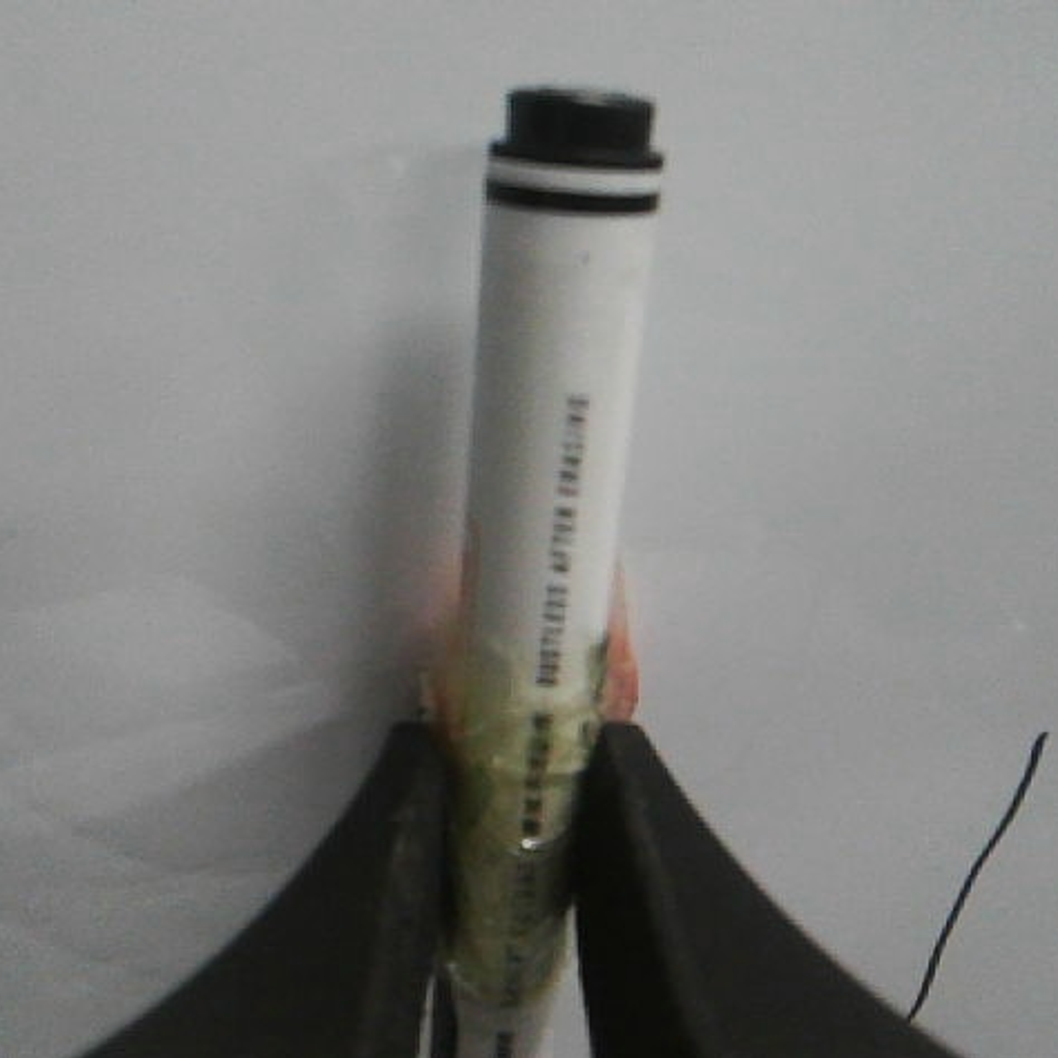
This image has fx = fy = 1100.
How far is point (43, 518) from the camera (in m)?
0.113
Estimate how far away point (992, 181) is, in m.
0.134
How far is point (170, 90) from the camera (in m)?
0.105
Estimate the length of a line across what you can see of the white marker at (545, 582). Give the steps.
Real span ≈ 1.3 cm
Edge pixels: (465, 576), (609, 588)
Apparent span = √((609 - 465)² + (588 - 576)²) = 144 px
